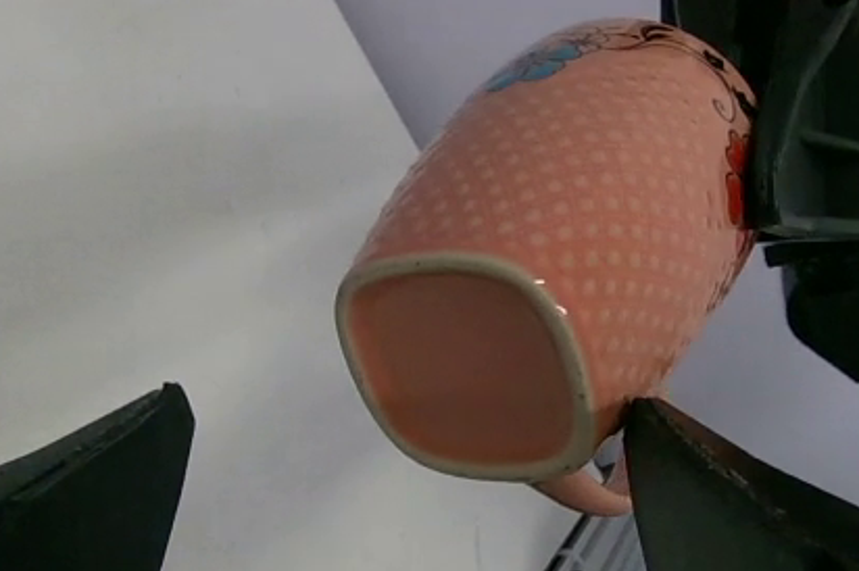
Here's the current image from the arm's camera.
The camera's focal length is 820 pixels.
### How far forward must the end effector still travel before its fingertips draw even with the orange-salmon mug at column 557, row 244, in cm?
about 1.0 centimeters

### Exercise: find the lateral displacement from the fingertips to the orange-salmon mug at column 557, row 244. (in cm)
right by 2.5 centimeters

